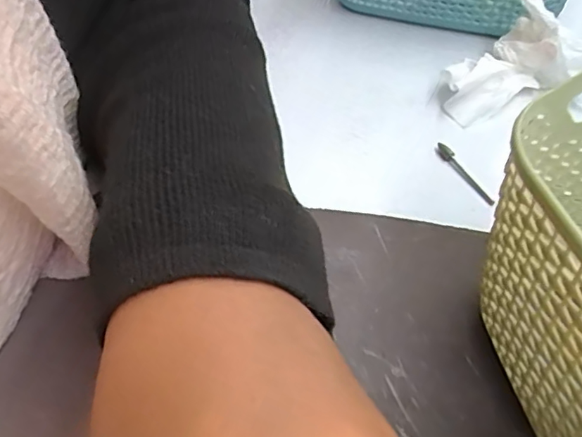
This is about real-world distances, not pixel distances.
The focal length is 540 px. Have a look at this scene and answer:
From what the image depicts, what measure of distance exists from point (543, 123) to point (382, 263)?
0.086 meters

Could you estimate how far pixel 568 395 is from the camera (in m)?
0.140

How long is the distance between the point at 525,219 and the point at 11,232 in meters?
0.163

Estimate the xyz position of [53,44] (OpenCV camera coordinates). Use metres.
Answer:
(-0.091, -0.066, 0.206)

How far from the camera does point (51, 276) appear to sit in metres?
0.228

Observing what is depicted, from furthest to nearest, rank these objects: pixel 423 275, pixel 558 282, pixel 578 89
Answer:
pixel 423 275 > pixel 578 89 > pixel 558 282

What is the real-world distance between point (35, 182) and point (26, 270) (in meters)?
0.045

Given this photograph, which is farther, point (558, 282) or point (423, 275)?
point (423, 275)

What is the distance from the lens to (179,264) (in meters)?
0.134

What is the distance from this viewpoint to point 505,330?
0.172 m

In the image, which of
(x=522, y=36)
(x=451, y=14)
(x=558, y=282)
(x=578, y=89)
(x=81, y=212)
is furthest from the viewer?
(x=451, y=14)

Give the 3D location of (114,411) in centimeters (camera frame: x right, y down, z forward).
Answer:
(-3.8, 4.1, 11.5)

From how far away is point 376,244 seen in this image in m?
0.231

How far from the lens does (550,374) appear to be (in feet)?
0.482

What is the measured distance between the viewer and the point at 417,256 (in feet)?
0.741

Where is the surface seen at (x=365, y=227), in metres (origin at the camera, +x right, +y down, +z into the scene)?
(0.033, 0.004, 0.236)

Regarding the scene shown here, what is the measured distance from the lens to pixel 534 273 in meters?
0.145

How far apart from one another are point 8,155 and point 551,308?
155 mm

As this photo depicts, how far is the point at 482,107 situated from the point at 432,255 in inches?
4.35

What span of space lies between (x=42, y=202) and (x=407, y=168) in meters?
0.178

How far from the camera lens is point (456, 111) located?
296 mm

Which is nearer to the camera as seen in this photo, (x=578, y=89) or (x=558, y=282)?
(x=558, y=282)
